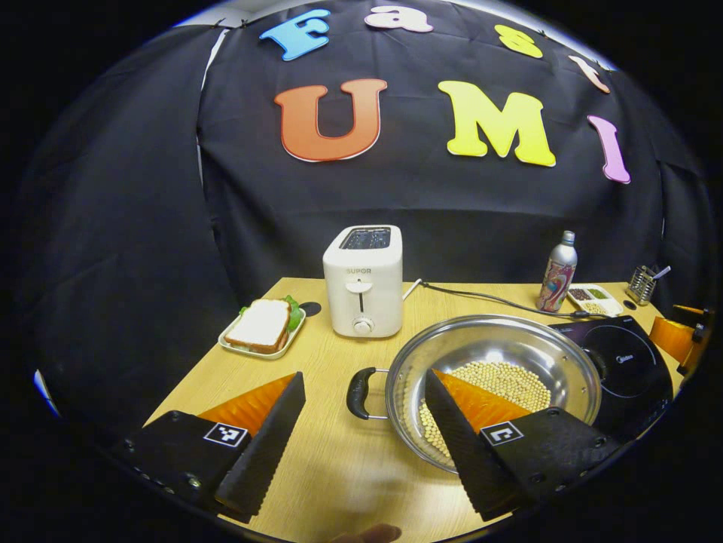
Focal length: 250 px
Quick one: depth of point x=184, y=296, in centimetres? Looks like 55.7 centimetres.
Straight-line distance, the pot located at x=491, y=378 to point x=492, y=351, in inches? Just about 1.8 inches.
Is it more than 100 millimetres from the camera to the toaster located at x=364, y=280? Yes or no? Yes
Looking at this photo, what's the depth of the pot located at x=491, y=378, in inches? 10.2 inches from the camera.
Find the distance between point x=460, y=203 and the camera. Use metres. Maybe 0.568 metres.
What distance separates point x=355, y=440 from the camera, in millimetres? About 209 millimetres from the camera.
